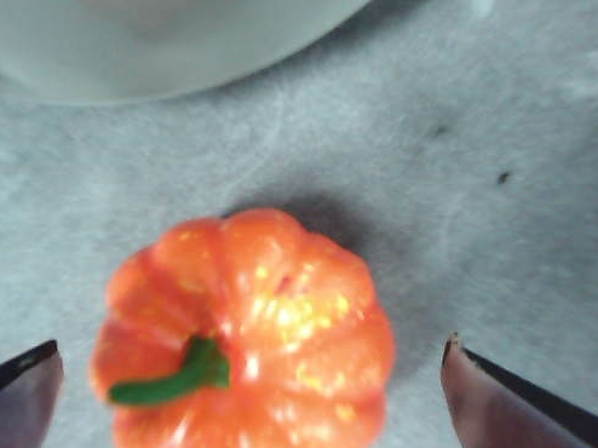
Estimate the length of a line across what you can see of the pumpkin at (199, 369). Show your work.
Physical size ≈ 7.9 cm
Edges: (92, 387), (392, 337)
Size in pixels = √((392 − 92)² + (387 − 337)²) = 304 px
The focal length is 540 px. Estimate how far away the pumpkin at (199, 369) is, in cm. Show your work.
Depth = focal length × physical size ÷ size in pixels = 540 × 7.9 ÷ 304 = 14.0 cm
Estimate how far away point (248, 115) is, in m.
0.185
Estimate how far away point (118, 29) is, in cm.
10.6
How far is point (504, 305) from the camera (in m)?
0.178
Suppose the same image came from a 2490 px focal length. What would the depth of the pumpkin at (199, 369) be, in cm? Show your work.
Depth = focal length × physical size ÷ size in pixels = 2490 × 7.9 ÷ 304 = 64.7 cm
